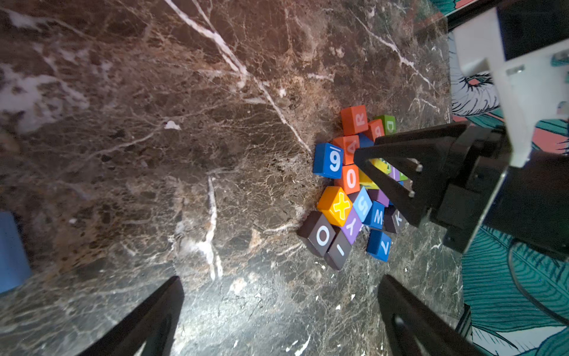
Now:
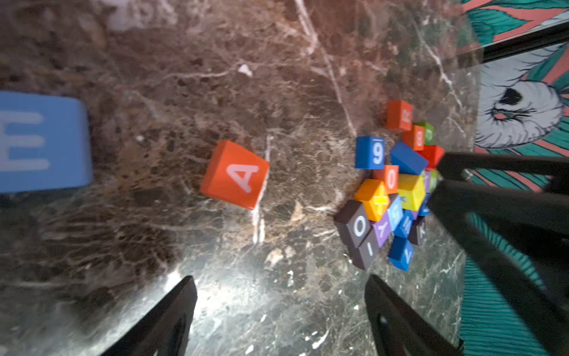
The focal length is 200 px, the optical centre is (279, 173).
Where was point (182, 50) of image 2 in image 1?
[101, 128]
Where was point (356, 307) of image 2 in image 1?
[338, 307]
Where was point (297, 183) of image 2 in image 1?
[250, 212]
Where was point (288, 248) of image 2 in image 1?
[251, 274]
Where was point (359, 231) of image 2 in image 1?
[323, 241]
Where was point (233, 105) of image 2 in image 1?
[165, 162]
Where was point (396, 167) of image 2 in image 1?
[354, 167]
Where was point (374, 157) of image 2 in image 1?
[332, 165]
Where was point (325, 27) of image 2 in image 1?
[254, 57]
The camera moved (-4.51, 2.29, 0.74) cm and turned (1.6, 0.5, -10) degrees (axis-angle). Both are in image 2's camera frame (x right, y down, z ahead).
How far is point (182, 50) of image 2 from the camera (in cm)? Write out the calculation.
Match in image 1: (101, 128)
Lens distortion: small, but non-square pixels can throw off triangulation
Estimated depth ≈ 10.4 cm
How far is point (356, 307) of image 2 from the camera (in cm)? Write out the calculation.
Match in image 1: (338, 307)
Lens distortion: small, but non-square pixels can throw off triangulation
Estimated depth ≈ 22.0 cm
